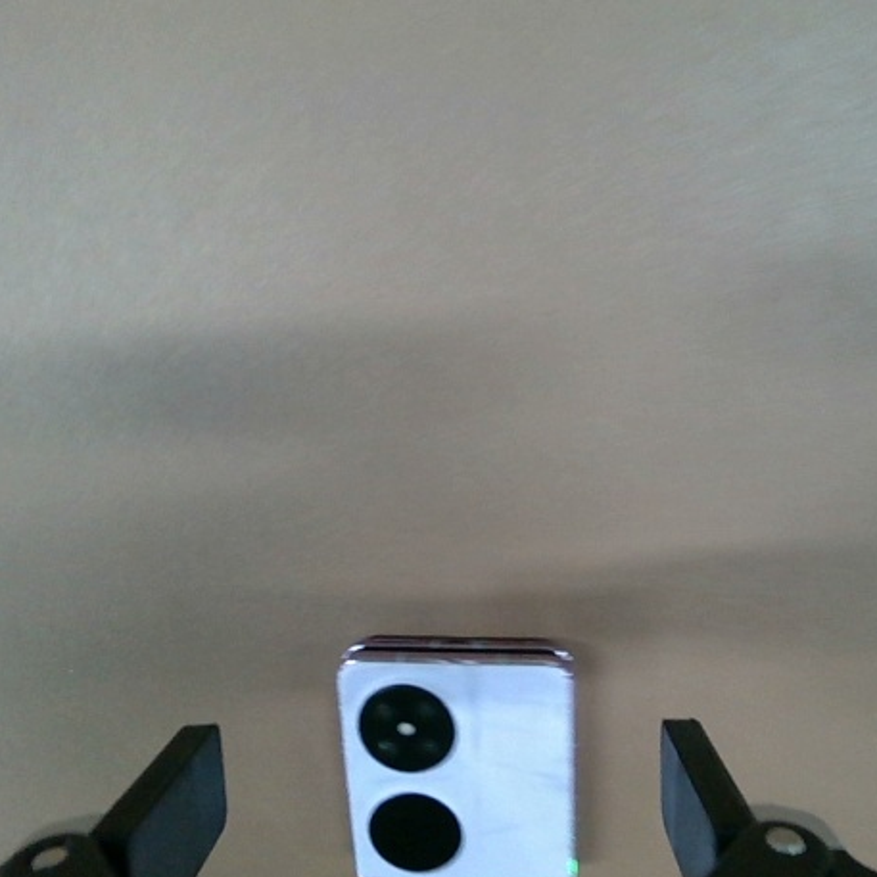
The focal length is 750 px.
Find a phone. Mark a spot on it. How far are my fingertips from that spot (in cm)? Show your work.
Where the fingertips would meet: at (443, 734), depth ≈ 16.4 cm
Phone: at (459, 739), depth ≈ 22.9 cm
Forward = object depth - fingertip depth = 22.9 - 16.4 = 6.5 cm
Right of the fingertips ≈ 0.1 cm
Down from the fingertips ≈ 2.6 cm
Total distance = √(forward² + right² + down²) = √(6.5² + 0.1² + 2.6²) = 7.0 cm
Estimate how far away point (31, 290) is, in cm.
22.3
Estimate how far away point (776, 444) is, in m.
0.211
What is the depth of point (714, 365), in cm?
20.7
